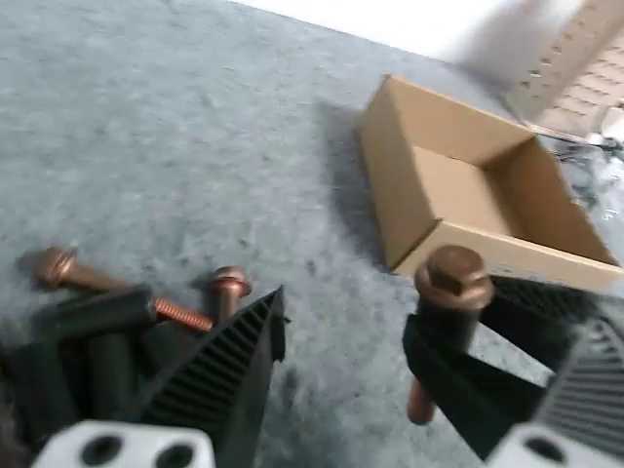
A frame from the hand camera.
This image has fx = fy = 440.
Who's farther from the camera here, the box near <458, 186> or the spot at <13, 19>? The box near <458, 186> is deeper.
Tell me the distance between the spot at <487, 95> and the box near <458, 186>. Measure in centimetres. roughly 20.4 centimetres
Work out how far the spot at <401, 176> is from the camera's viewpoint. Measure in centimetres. Around 25.3 centimetres.
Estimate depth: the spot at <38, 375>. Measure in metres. Roughly 0.143 metres.
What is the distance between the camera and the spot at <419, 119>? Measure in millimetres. 337 millimetres, roughly.
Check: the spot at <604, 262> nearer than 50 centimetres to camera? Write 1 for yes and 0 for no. 1
